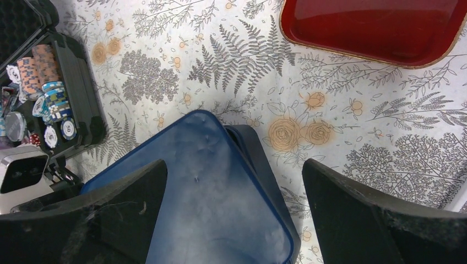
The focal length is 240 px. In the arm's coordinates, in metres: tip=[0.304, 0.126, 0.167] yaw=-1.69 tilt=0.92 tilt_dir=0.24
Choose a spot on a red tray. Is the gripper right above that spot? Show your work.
Red tray: pixel (401, 33)
Spot straight below the gripper: (291, 144)
Error right in the image ≈ 0.113 m
Error up in the image ≈ 0.117 m
Image right, in the arm's axes = (cos(yaw), sin(yaw)) = (cos(-1.69), sin(-1.69)) = (-0.119, -0.993)
Image up, in the arm's axes = (-sin(yaw), cos(yaw)) = (0.993, -0.119)
Move = error right · image right + error up · image up = 0.113 · (-0.119, -0.993) + 0.117 · (0.993, -0.119) = (0.103, -0.126) m
Goal = tip + move = (0.304, 0.126) + (0.103, -0.126) = (0.407, 0.000) m
Length of the move = √(0.103² + (-0.126)²) = 0.163 m
Lined up (within 0.02 m)? 0.163 ≥ 0.02, so no
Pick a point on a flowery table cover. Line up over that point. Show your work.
Flowery table cover: pixel (187, 55)
Spot straight below the gripper: (291, 144)
Error right in the image ≈ -0.152 m
Error up in the image ≈ 0.129 m
Image right, in the arm's axes = (cos(yaw), sin(yaw)) = (cos(-1.69), sin(-1.69)) = (-0.119, -0.993)
Image up, in the arm's axes = (-sin(yaw), cos(yaw)) = (0.993, -0.119)
Move = error right · image right + error up · image up = -0.152 · (-0.119, -0.993) + 0.129 · (0.993, -0.119) = (0.146, 0.136) m
Goal = tip + move = (0.304, 0.126) + (0.146, 0.136) = (0.450, 0.262) m
Length of the move = √(0.146² + 0.136²) = 0.200 m
Lined up already (within 0.02 m)? 0.200 ≥ 0.02, so no
